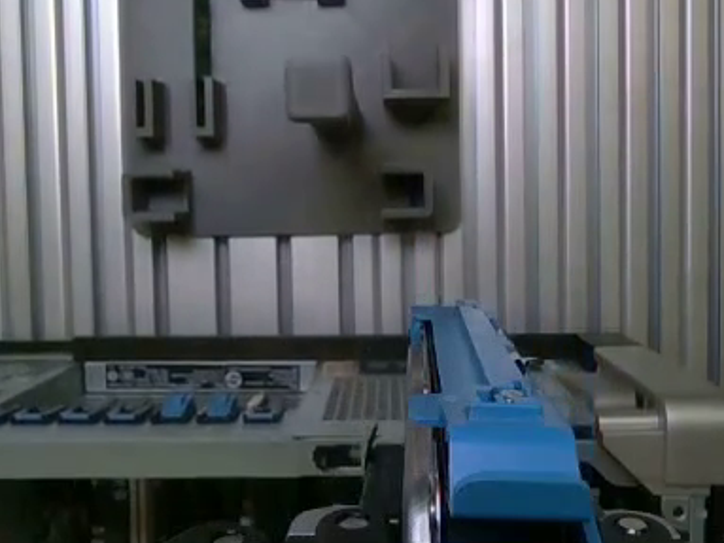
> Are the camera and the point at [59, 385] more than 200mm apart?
yes
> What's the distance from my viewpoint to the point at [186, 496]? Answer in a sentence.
It's 470mm away.
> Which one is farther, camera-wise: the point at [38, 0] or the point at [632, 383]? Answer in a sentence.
The point at [38, 0] sits farther back.
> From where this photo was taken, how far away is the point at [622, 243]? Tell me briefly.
Somewhere near 468mm.
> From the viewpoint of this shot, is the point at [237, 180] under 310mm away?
no
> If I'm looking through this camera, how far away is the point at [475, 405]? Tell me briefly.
Estimated at 111mm.
